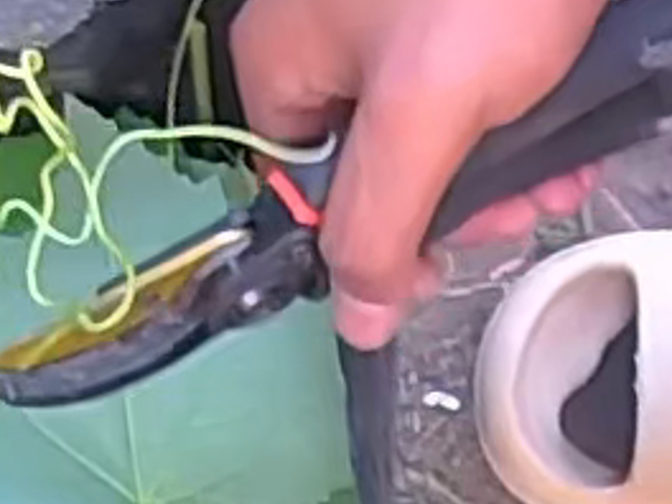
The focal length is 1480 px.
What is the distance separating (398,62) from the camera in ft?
1.068

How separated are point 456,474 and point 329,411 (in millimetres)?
187

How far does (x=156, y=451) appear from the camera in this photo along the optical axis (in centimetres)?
43.6

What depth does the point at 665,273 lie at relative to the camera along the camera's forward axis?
58.5 cm

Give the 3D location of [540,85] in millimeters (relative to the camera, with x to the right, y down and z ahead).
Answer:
(45, -37, 332)

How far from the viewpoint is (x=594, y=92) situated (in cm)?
35.2

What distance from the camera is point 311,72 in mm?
356

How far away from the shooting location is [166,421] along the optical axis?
1.427 ft

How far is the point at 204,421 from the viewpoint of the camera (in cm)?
43.4

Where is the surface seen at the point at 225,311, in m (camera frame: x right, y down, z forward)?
(-0.027, 0.015, 0.356)

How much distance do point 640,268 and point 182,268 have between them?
0.278 m

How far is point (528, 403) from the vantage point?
1.913 feet

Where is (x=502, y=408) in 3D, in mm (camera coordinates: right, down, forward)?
(64, 60, 569)

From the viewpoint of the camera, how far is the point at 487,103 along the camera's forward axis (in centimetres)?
32.8
